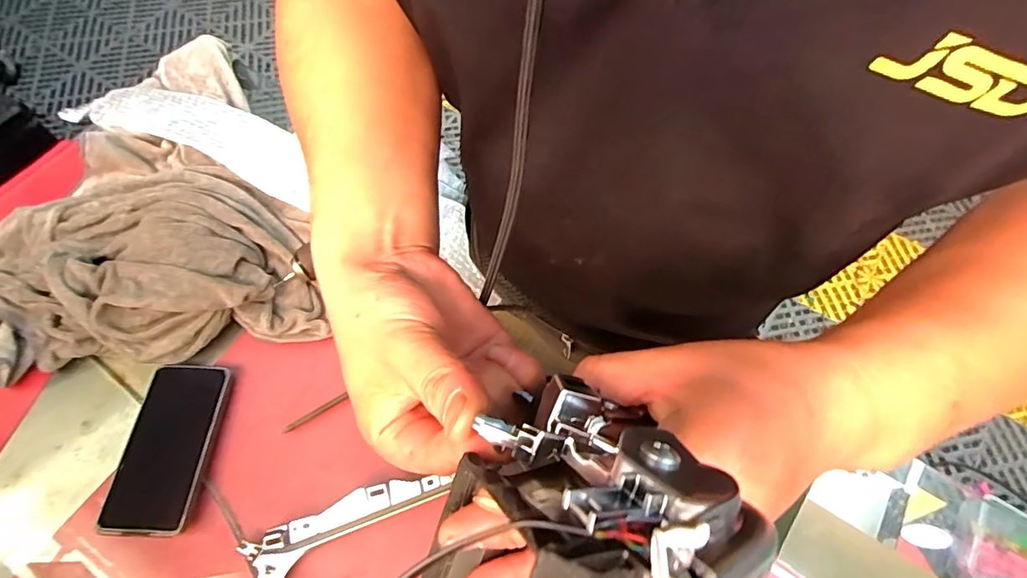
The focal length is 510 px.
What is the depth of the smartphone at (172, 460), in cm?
51.8
